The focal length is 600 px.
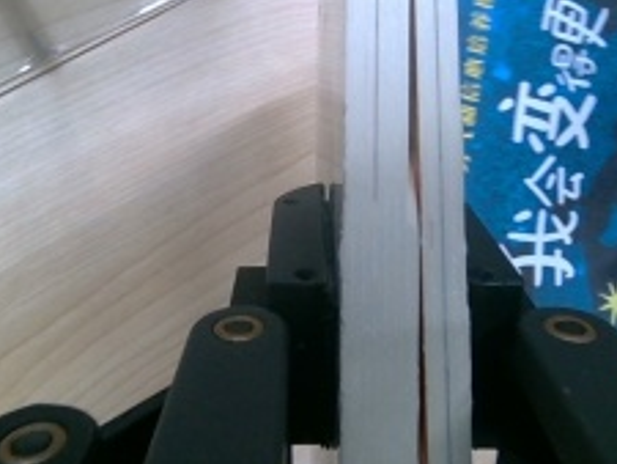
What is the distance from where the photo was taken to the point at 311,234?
9.7 centimetres

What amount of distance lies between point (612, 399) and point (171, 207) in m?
0.189

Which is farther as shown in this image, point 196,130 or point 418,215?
point 196,130

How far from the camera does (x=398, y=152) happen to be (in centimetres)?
7.6

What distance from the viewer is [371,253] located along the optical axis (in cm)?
7.4

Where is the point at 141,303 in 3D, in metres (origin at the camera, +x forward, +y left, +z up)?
(0.226, 0.063, -0.027)

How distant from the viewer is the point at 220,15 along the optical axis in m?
0.234

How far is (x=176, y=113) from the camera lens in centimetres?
22.9

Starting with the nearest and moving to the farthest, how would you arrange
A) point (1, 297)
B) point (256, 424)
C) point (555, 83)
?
point (256, 424), point (1, 297), point (555, 83)

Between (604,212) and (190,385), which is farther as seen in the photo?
(604,212)

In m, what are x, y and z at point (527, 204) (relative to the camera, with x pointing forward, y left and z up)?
(0.232, -0.085, 0.011)

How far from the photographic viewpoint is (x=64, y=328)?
0.219 m

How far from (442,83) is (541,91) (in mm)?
177

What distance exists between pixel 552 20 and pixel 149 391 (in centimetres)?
21.4

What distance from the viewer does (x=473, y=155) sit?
0.744 feet

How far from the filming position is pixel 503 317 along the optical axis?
0.081m

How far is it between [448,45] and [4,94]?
190 millimetres

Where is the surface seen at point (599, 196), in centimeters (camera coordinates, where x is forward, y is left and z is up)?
(24.0, -11.7, 1.4)

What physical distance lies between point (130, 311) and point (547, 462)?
182 mm

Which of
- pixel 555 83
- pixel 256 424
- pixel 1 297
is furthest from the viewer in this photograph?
pixel 555 83

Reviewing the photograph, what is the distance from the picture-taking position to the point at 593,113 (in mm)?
239

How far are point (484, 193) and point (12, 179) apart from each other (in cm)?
17.5
